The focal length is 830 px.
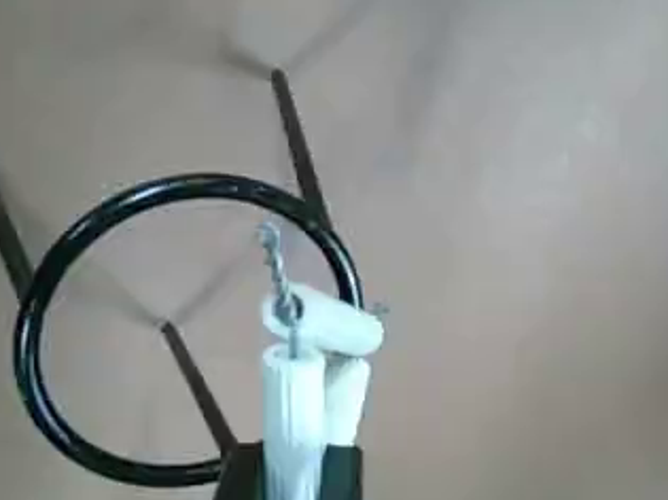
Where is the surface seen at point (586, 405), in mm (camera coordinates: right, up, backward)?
(131, -81, -427)

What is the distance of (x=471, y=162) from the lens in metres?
0.345

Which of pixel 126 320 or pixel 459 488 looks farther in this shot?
pixel 459 488

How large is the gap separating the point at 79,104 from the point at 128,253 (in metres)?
0.059

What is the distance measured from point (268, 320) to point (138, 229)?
0.558 ft

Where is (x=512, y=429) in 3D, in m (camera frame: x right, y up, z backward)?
(0.089, -0.090, -0.414)

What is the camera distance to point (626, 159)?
14.69 inches

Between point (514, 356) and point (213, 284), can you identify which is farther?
point (514, 356)

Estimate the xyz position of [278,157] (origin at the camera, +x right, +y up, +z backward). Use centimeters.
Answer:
(-2.1, 3.6, -31.5)

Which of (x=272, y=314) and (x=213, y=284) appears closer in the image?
(x=272, y=314)

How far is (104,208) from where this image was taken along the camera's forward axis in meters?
0.173

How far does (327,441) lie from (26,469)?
220 mm

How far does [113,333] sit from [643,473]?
31.1 centimetres

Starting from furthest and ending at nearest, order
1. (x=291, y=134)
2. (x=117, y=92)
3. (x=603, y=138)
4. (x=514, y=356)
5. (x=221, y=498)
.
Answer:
(x=514, y=356), (x=603, y=138), (x=117, y=92), (x=291, y=134), (x=221, y=498)

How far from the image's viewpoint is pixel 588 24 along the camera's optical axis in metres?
0.338

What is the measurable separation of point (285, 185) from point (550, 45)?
0.124 m

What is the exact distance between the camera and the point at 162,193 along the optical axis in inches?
6.91

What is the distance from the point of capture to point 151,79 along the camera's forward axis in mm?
287

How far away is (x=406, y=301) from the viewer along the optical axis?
1.186 feet

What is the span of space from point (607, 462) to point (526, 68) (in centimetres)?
23.4

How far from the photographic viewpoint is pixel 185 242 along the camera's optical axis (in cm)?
31.5

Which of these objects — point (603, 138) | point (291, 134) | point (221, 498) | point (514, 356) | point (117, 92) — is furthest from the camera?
point (514, 356)

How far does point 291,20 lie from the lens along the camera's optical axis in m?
0.296
